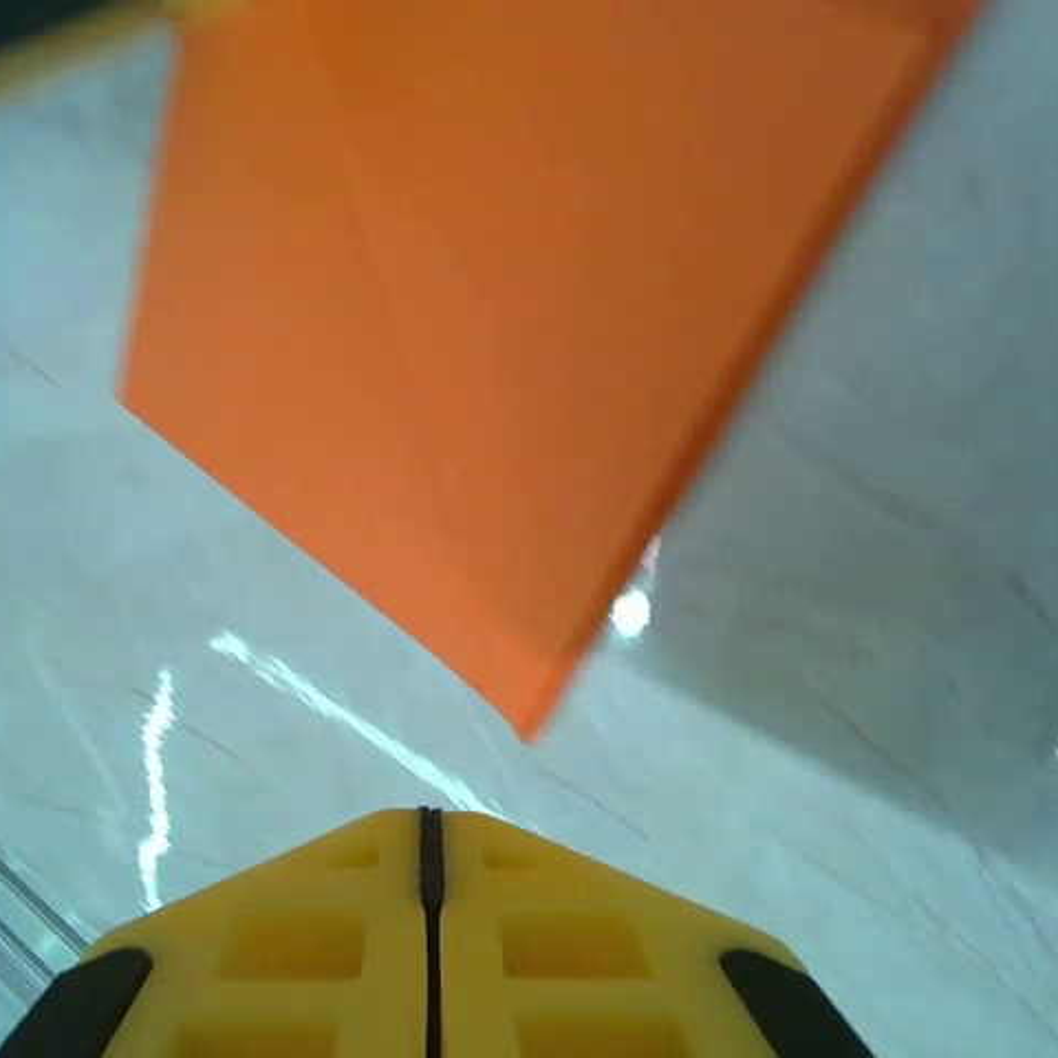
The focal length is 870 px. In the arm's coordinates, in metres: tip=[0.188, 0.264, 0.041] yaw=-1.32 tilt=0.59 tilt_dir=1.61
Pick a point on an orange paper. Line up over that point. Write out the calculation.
Orange paper: pixel (483, 252)
Where the gripper would land: (572, 714)
Error right in the image ≈ -0.013 m
Error up in the image ≈ 0.061 m
Image right, in the arm's axes = (cos(yaw), sin(yaw)) = (cos(-1.32), sin(-1.32)) = (0.248, -0.969)
Image up, in the arm's axes = (-sin(yaw), cos(yaw)) = (0.969, 0.248)
Move = error right × image right + error up × image up = -0.013 × (0.248, -0.969) + 0.061 × (0.969, 0.248) = (0.056, 0.028) m
Target = tip + move = (0.188, 0.264) + (0.056, 0.028) = (0.244, 0.292) m
Length of the move = √(0.056² + 0.028²) = 0.063 m
Lined up already (within 0.02 m)? 0.063 ≥ 0.02, so no
